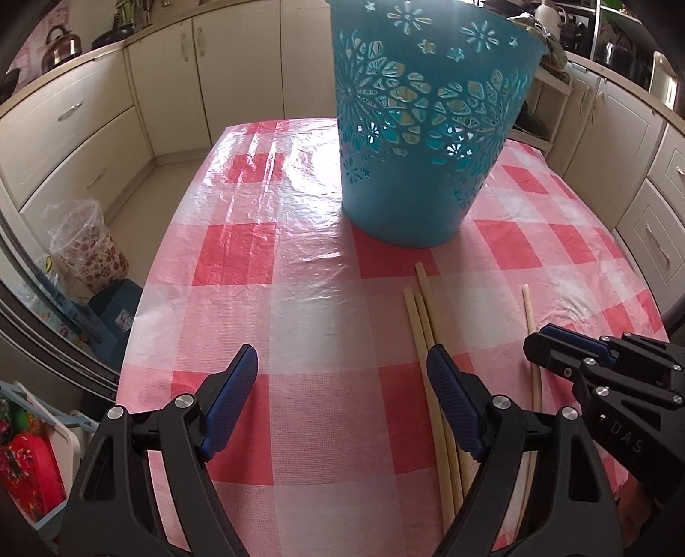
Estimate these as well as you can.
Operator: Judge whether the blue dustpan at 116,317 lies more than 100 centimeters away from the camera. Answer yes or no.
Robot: no
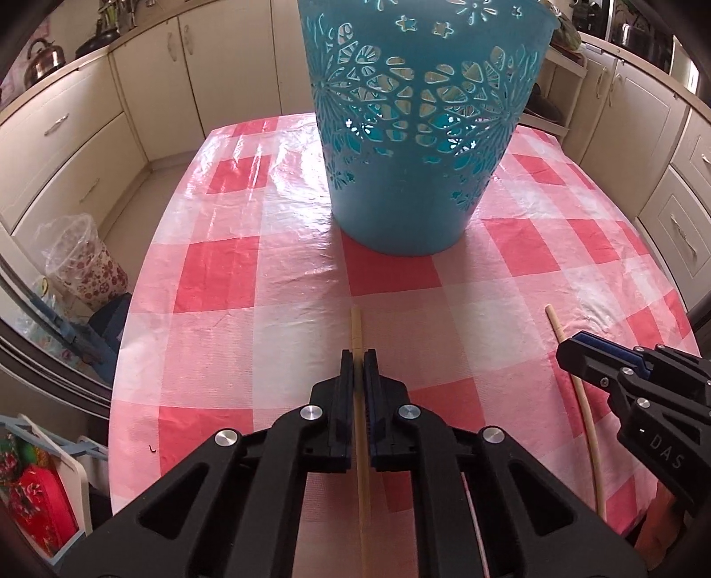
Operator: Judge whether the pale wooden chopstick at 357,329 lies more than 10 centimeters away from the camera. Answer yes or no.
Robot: yes
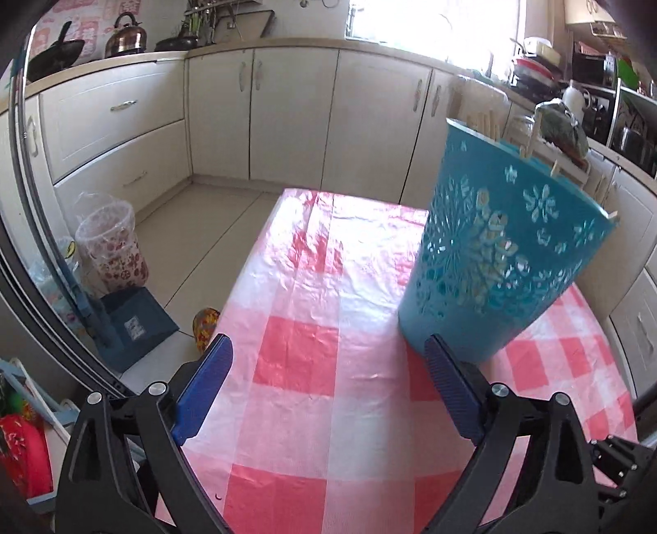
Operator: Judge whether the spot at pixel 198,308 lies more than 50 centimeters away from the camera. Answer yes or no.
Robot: yes
